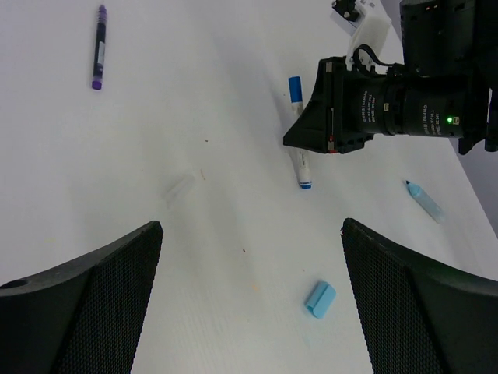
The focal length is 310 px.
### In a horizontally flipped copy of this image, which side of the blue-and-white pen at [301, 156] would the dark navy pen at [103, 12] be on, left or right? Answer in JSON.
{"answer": "right"}

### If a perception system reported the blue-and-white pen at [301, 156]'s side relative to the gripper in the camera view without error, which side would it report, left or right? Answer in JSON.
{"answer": "right"}

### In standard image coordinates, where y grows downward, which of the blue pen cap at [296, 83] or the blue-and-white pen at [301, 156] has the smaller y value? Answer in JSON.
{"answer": "the blue pen cap"}

